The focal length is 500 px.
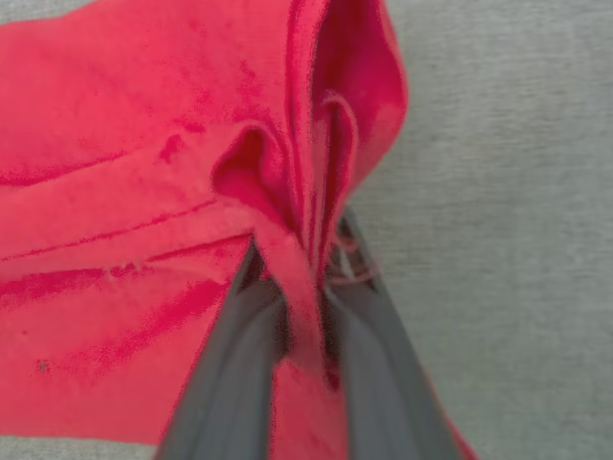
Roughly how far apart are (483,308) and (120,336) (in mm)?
117

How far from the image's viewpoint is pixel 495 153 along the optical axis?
14.9 cm

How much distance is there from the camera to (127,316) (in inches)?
6.51

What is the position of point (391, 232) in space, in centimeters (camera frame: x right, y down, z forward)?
(2.6, 0.0, 15.4)

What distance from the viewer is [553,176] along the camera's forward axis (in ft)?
0.484

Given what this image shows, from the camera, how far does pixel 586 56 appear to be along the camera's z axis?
0.146 meters

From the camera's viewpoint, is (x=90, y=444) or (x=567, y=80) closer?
(x=567, y=80)

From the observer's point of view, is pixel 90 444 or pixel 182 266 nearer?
pixel 182 266

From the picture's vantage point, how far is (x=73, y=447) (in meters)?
0.177

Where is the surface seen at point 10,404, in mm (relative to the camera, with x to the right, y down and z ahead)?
(-106, 63, 179)

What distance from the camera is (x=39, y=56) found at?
0.497 feet

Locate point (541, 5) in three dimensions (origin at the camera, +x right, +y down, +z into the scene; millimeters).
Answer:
(73, -70, 147)

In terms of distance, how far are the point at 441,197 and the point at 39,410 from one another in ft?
0.515

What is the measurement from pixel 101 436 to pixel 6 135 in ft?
0.352

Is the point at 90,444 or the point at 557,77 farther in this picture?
the point at 90,444

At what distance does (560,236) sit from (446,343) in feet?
0.154

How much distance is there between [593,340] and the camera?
5.84 inches

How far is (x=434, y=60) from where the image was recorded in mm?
151

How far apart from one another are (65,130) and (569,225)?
15.8 centimetres

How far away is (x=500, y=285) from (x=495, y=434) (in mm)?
45

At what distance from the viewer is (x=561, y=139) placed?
0.147m
